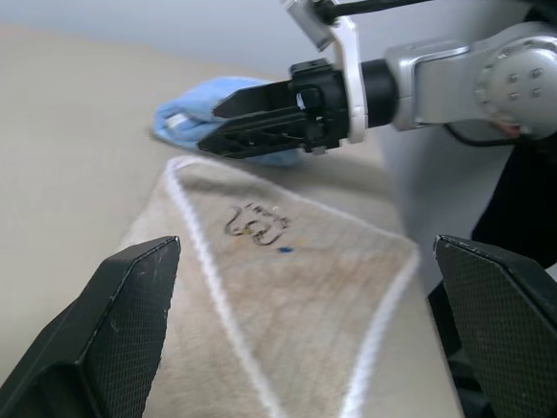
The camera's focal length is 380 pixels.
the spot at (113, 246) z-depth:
9.8 inches
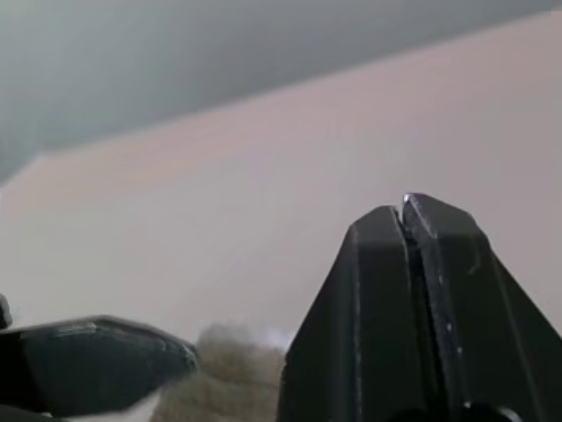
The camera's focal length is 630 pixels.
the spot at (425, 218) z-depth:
3.1 inches
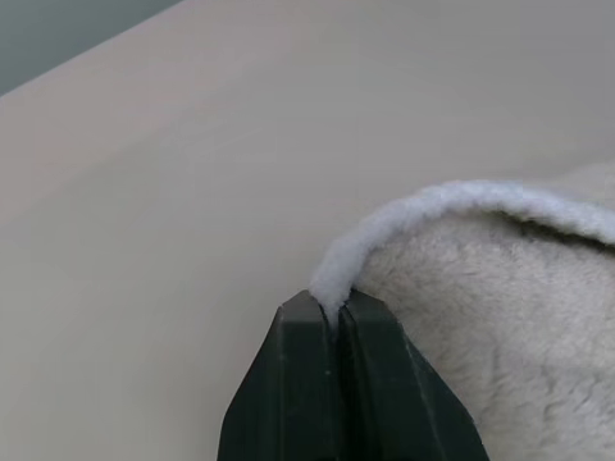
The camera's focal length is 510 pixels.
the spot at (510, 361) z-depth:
3.6 inches
